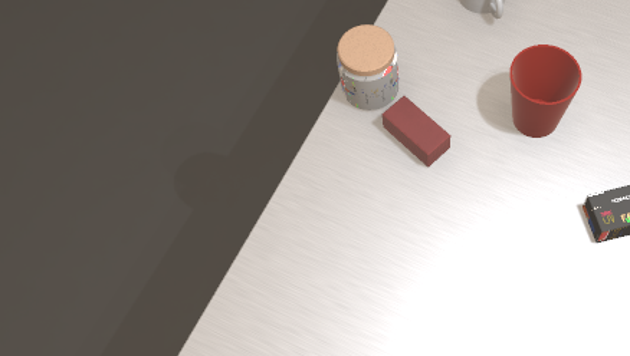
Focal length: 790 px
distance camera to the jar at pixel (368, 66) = 39.0in
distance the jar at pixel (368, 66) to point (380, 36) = 1.9in
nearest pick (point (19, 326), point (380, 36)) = point (380, 36)
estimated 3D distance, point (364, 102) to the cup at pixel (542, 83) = 9.4in
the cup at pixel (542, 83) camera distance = 40.2in
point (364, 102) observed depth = 41.6in
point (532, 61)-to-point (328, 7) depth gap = 50.0in
